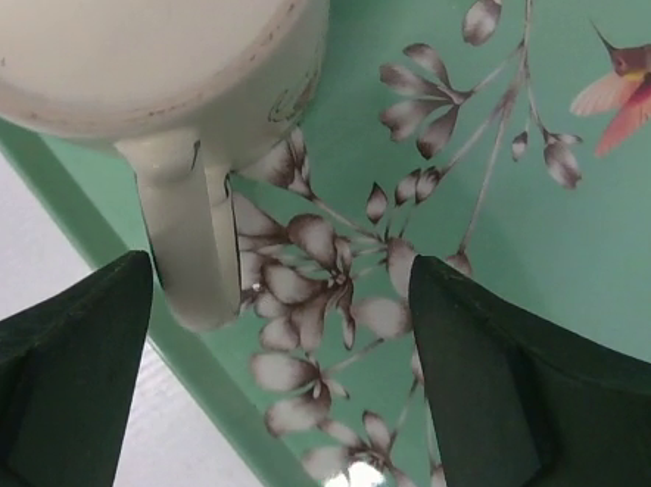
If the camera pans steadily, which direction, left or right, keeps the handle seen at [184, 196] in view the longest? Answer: left
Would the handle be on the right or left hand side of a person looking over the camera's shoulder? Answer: left
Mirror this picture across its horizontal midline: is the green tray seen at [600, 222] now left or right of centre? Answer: right
